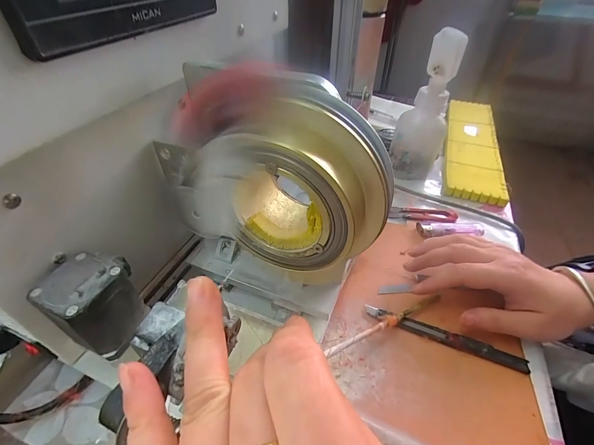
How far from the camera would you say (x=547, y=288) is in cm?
25.5

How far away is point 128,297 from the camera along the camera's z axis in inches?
8.05

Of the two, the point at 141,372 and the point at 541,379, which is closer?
the point at 141,372

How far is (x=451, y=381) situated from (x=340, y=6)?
428 millimetres

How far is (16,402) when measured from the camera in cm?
23.4

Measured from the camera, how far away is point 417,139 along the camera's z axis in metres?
0.429

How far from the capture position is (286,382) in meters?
0.091

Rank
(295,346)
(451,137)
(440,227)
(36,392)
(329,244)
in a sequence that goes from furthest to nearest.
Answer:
(451,137), (440,227), (36,392), (329,244), (295,346)

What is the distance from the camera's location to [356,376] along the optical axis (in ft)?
0.816

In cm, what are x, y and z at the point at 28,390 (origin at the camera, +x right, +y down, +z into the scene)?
(-21.6, 13.5, 24.1)

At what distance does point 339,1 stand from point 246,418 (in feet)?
1.405

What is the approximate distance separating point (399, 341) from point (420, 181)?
266 millimetres

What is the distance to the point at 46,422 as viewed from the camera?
22.5cm

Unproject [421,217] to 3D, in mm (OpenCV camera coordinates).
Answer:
(162, -7, 389)

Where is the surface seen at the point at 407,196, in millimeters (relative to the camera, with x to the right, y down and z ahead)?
(157, -37, 425)

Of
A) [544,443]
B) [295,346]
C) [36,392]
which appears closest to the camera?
[295,346]

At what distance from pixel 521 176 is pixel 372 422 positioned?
1975 millimetres

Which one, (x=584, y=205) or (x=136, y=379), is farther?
(x=584, y=205)

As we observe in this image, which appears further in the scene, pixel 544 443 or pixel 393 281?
pixel 393 281

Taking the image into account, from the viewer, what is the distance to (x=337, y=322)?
0.929 ft

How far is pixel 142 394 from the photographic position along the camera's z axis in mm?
104

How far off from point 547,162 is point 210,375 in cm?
220.1

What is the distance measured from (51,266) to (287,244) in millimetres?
157
